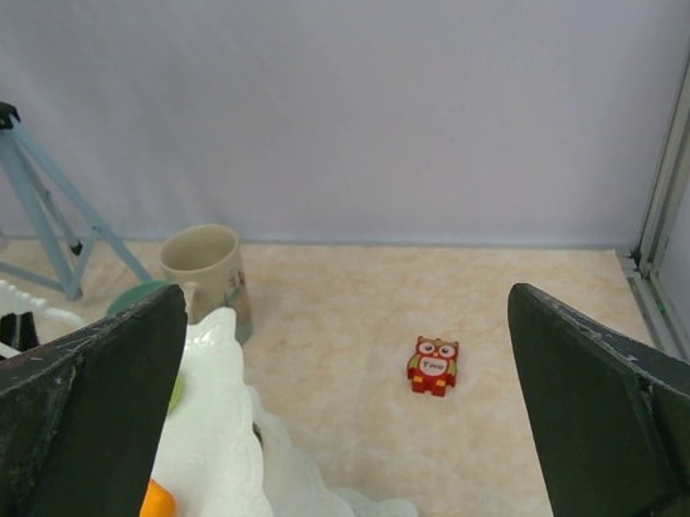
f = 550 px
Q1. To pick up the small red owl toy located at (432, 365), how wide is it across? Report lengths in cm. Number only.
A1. 5.4

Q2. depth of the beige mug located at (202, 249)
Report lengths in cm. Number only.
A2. 66.0

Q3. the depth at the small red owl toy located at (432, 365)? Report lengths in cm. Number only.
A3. 61.1

